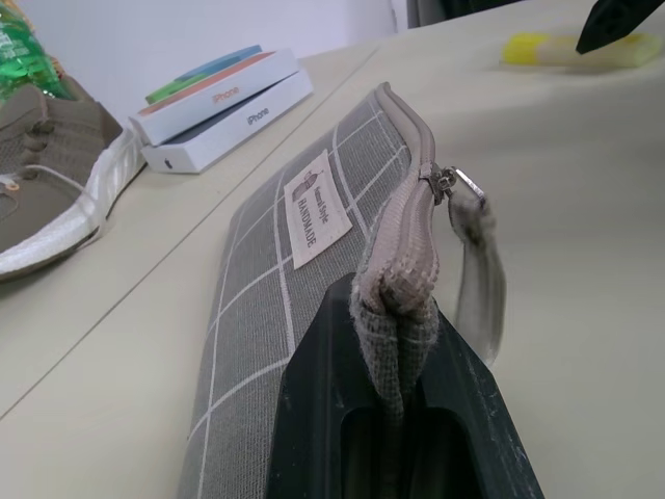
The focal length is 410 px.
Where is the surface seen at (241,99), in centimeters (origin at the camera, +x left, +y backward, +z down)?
(9.2, -42.2, -15.7)

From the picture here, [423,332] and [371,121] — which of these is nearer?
[423,332]

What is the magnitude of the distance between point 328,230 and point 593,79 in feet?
0.75

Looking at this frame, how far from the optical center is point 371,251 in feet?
0.23

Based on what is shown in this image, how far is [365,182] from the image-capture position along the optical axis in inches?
5.44

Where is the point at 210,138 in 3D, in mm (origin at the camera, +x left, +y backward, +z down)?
(112, -380, -104)

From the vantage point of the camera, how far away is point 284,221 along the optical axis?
16.6 centimetres

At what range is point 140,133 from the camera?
15.75 inches

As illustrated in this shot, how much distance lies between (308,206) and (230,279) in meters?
0.05

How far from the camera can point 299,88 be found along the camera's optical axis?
45.0cm

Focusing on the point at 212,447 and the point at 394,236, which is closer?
the point at 394,236

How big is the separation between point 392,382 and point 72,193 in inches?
13.86

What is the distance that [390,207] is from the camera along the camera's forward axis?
0.09 meters

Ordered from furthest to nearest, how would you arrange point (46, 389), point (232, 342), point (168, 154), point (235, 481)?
point (168, 154) → point (46, 389) → point (232, 342) → point (235, 481)

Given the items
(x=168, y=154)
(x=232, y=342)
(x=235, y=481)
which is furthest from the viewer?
(x=168, y=154)

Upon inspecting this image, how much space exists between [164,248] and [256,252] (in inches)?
5.22

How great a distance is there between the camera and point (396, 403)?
0.06 meters

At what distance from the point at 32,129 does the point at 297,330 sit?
33.4 cm

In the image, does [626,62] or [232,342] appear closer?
[232,342]

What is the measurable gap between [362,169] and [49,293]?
9.95 inches

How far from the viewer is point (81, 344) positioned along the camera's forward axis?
218 millimetres

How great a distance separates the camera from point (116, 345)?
0.21 metres

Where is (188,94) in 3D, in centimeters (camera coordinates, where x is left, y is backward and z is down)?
(14.5, -41.4, -16.0)
